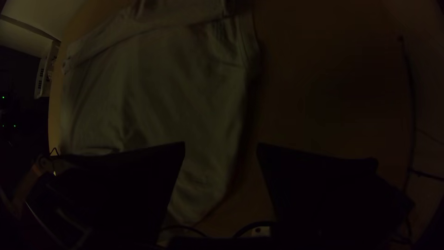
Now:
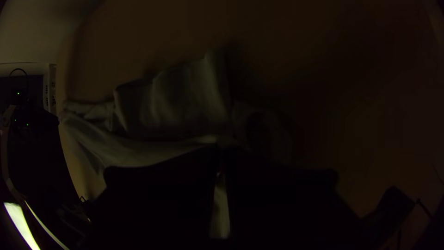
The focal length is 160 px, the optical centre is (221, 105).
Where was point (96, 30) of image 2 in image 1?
out of view
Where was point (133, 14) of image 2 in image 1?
out of view
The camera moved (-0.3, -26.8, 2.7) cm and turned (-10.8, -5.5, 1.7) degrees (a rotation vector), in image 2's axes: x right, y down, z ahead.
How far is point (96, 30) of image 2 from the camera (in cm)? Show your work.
In image 1: out of view, so can't triangulate
Depth ~ 23.9 cm
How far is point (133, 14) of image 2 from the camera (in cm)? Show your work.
In image 1: out of view, so can't triangulate
Depth ~ 19.4 cm
